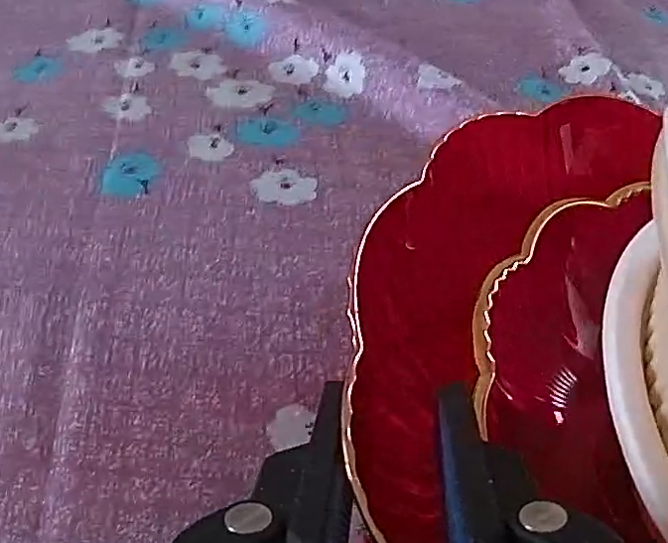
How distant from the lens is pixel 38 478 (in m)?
0.132

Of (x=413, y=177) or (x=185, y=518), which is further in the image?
(x=413, y=177)

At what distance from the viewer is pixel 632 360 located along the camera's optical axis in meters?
0.107

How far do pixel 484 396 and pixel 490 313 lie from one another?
0.022 meters

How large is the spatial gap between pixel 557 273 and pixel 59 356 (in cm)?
13.8

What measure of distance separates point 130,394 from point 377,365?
72 mm

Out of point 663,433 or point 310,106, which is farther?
point 310,106

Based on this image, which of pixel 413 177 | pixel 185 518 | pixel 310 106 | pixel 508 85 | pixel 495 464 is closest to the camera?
pixel 495 464

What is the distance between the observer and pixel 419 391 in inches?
4.74

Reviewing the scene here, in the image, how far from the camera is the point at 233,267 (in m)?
0.182

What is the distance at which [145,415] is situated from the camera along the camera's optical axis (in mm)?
148

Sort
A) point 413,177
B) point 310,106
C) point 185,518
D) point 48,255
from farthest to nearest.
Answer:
point 310,106 > point 413,177 > point 48,255 > point 185,518

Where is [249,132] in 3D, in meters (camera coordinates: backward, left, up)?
(-0.225, 0.032, 0.052)

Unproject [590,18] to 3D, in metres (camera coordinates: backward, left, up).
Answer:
(-0.323, -0.153, 0.153)

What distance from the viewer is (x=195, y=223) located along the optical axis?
0.193 meters

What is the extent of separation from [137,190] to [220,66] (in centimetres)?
8.3

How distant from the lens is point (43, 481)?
132mm

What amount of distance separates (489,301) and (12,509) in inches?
5.05

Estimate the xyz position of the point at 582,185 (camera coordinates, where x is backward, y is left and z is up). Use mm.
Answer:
(-170, -74, 25)

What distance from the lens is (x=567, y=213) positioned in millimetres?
165

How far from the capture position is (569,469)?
127 millimetres

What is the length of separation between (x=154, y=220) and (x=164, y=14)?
0.146 m

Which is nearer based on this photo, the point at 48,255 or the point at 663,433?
the point at 663,433
